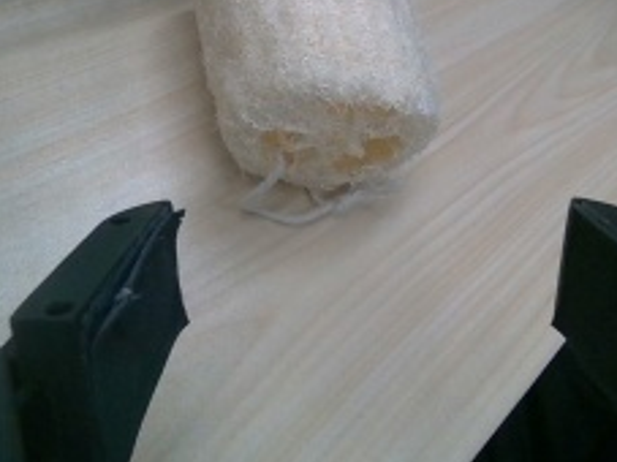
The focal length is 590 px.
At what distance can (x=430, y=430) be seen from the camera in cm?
17.3

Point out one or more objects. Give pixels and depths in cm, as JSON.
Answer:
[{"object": "loofah", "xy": [313, 25], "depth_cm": 14.1}]

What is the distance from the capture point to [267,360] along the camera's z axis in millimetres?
162

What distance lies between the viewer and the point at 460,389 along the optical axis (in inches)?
7.19

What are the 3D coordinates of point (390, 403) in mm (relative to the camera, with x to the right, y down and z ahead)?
(23, 49, 171)

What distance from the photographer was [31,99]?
0.542ft

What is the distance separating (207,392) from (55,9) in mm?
126

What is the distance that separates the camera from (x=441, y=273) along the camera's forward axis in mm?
198

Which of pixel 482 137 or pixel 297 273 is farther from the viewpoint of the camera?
pixel 482 137

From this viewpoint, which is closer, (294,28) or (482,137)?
(294,28)

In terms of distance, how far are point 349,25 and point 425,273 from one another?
0.088 metres

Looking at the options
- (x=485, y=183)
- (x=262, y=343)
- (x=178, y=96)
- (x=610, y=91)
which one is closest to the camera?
(x=262, y=343)

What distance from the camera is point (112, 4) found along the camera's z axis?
0.189 meters

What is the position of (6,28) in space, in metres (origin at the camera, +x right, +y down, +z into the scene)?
(-0.090, -0.060, 0.171)

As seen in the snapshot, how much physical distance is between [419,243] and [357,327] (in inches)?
1.59

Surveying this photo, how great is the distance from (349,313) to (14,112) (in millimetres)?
111

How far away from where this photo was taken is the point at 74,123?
167mm

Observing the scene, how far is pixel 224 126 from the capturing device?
0.519 ft
